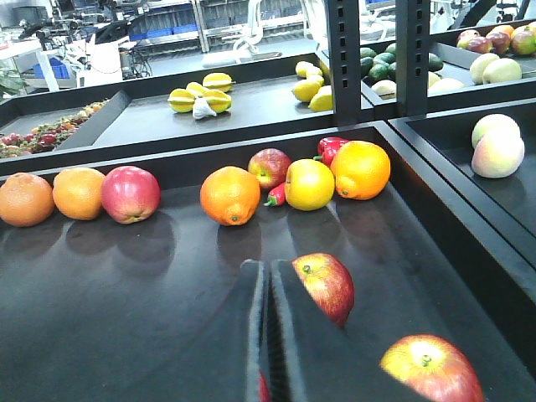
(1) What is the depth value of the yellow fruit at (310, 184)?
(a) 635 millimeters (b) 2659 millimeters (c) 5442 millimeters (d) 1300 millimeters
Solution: (a) 635 millimeters
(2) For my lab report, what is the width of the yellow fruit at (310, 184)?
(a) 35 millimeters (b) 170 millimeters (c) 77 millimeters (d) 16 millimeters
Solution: (c) 77 millimeters
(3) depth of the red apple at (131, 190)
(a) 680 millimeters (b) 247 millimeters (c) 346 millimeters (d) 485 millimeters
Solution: (a) 680 millimeters
